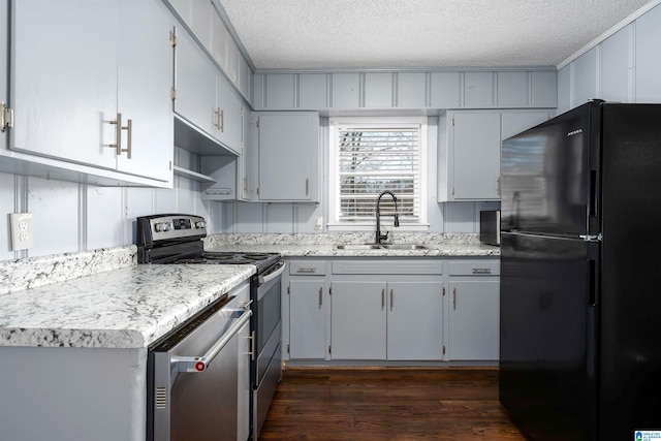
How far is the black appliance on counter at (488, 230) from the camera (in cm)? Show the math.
Edge pixels: (489, 210), (489, 245)
Real span ≈ 29.8 cm
Span in the image = 245 - 210 = 35 px
Focal length ≈ 380 px
Distance from the camera = focal length * real span / span in the image = 380 * 29.8 / 35 = 323.5 cm
